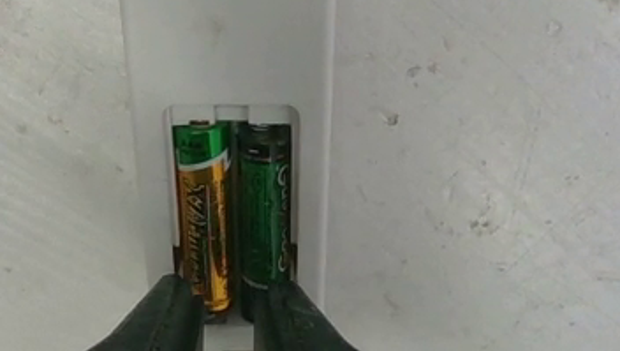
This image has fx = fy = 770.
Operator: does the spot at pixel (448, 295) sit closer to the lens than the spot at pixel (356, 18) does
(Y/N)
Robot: N.
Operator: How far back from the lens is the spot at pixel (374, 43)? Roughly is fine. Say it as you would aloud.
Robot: One hundred fifty millimetres.
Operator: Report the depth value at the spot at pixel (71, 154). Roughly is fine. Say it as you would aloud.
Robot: One hundred fifty-eight millimetres.
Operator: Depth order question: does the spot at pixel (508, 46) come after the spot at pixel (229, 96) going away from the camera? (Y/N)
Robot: Y.
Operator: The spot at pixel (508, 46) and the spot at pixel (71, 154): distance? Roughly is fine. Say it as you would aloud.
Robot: Ninety-one millimetres.
